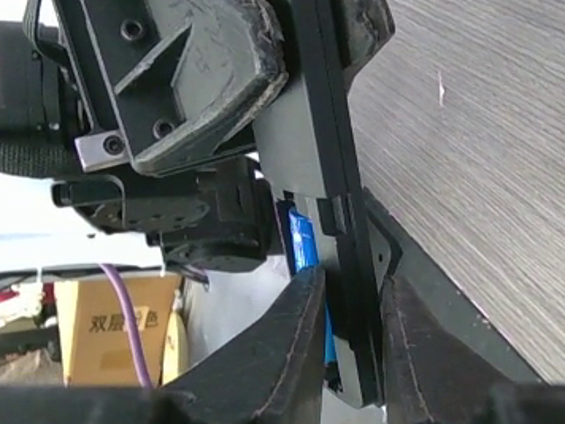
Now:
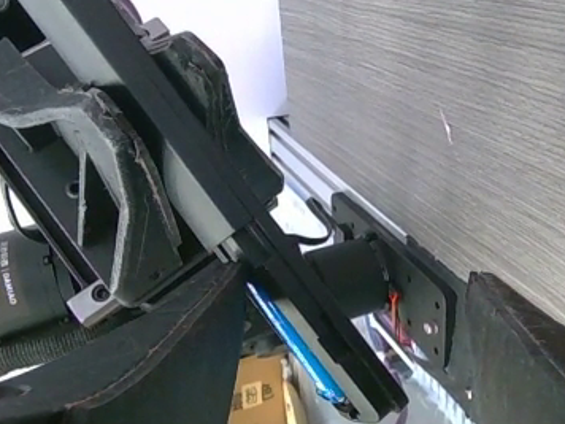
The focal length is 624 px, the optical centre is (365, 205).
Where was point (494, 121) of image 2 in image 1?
[495, 92]
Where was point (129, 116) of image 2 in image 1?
moved
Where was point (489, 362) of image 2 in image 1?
on the gripper
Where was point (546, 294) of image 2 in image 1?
[501, 264]
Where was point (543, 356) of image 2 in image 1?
on the gripper
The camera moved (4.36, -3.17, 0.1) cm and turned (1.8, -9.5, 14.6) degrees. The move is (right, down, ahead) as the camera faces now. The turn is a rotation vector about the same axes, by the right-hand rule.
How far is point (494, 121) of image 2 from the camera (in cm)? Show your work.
In image 1: (495, 92)
Lens distortion: small
Corrected for the turn = (495, 92) rotated by (-1.8, 9.5, -14.6) degrees = (573, 64)
Shift in x = 573 - 494 = 79 px
Pixels from centre = 573 - 365 = 208 px
Depth = (focal length · move right - pixels from centre · move ahead) / shift = (624 · 4.36 - 208 · 0.1) / 79 = (2720.64 - 20.8) / 79 = 2699.84 / 79 = 34.2 cm
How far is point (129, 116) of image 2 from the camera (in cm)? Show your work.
In image 1: it moved, so can't triangulate
Depth ≈ 13.7 cm
